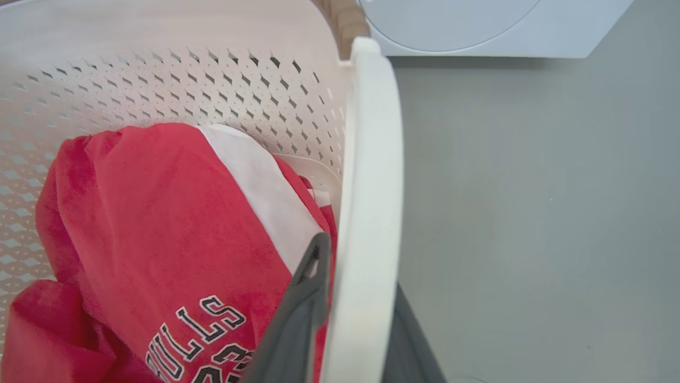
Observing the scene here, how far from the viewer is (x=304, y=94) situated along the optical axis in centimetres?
15.6

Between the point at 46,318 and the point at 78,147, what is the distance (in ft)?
0.334

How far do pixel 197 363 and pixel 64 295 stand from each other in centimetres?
10.7

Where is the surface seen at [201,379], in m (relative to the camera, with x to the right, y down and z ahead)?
(-0.065, 0.088, 0.133)

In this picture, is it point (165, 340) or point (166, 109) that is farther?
point (166, 109)

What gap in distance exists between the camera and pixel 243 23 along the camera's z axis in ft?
0.442

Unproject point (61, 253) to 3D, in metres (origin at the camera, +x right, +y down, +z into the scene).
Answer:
(-0.174, 0.039, 0.173)

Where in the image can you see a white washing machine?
(493, 20)

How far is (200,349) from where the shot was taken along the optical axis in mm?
132

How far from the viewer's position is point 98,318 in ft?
0.543

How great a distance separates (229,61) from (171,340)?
14.2 centimetres

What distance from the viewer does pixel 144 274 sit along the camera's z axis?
14.2 cm

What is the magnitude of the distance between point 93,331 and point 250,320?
0.108m

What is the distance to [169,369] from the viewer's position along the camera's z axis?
133 mm

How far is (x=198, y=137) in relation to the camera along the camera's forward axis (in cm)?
16.6

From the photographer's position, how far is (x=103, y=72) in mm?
167
